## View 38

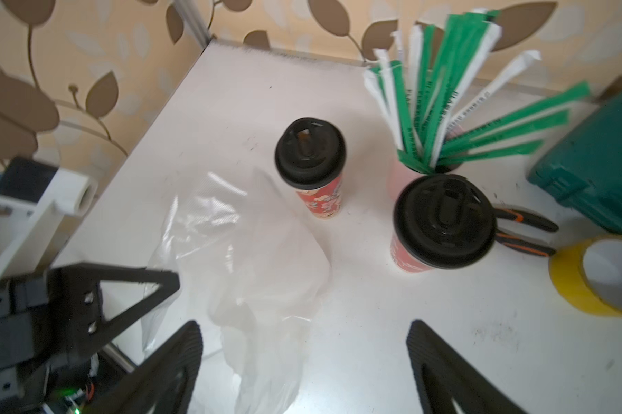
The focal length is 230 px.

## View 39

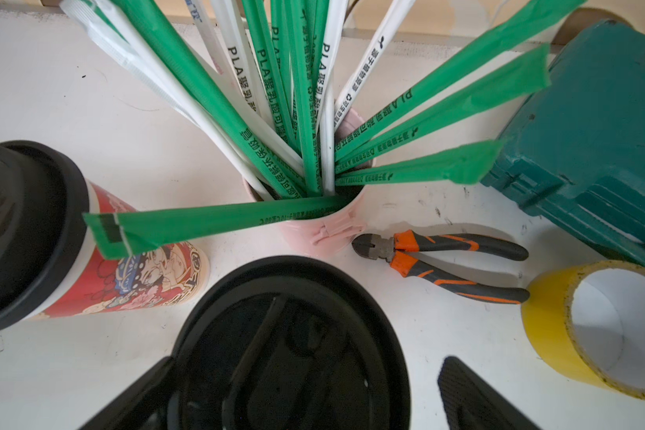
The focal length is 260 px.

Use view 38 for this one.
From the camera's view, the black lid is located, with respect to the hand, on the right.
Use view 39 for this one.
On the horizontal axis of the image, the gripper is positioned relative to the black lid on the right.
